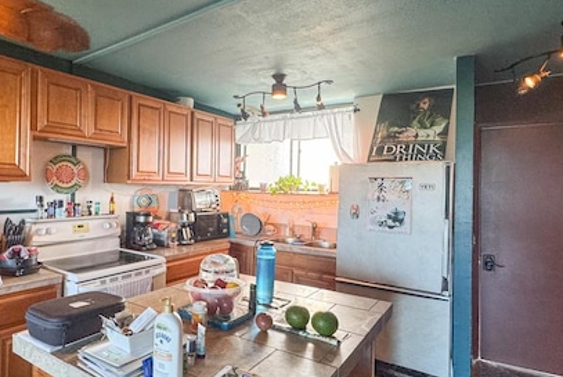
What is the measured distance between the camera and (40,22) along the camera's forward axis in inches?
88.1

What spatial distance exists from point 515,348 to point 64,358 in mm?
3706

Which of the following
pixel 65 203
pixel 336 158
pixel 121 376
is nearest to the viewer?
pixel 121 376

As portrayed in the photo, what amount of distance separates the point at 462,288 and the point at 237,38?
2.41 meters

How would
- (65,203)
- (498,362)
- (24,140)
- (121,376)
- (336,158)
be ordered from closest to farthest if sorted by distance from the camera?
(121,376), (24,140), (65,203), (498,362), (336,158)

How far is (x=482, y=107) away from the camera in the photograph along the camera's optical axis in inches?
147

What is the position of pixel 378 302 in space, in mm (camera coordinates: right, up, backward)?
(470, -578, -1916)

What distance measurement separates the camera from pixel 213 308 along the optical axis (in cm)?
147

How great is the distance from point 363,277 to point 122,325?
8.04 ft

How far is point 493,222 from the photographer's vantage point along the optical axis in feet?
11.8

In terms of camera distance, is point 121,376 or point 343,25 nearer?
point 121,376

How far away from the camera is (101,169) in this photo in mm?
3196

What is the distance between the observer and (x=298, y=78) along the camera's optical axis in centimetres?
342

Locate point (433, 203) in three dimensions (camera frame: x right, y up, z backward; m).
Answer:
(1.11, -0.13, -3.01)

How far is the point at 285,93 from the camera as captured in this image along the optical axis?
3.25 metres

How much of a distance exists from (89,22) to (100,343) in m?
1.99

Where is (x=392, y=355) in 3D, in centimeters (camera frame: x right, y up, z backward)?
(88, -137, -311)

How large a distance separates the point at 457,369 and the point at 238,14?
2.87 metres

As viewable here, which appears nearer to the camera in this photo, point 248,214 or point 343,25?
point 343,25

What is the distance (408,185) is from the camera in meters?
3.10

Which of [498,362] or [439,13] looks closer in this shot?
[439,13]

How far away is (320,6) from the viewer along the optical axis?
2181mm

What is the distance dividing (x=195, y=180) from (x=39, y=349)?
2.80m
